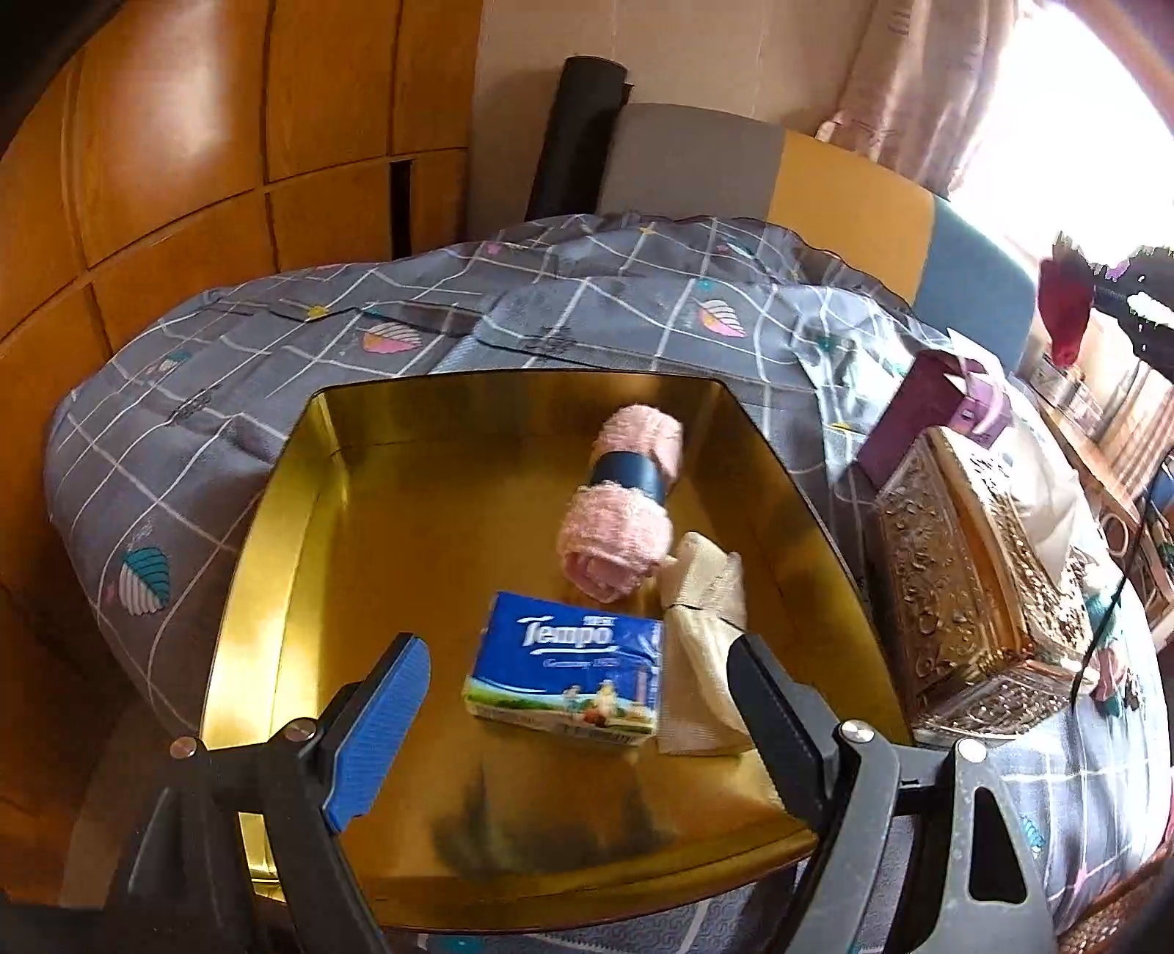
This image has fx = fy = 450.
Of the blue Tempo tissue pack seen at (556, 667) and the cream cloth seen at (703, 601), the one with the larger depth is the cream cloth.
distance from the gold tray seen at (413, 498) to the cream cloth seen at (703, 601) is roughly 179 millimetres
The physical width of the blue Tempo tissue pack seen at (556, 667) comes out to 72 millimetres.
